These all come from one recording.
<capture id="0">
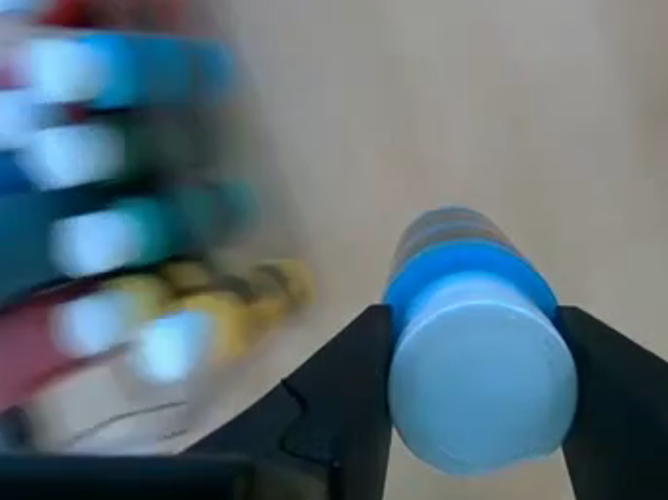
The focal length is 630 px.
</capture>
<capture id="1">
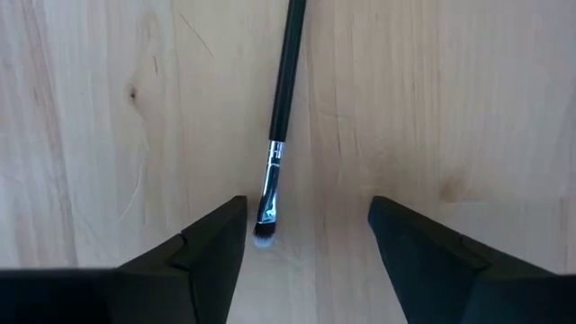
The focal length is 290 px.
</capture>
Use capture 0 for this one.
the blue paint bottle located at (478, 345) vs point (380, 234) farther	point (380, 234)
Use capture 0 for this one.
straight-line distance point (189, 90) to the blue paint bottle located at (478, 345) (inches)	10.8
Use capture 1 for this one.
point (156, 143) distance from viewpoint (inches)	3.6
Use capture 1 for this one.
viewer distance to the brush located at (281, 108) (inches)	3.5
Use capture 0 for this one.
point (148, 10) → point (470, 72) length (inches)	6.7
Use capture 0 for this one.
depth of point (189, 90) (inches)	12.9
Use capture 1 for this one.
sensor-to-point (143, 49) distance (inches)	3.5
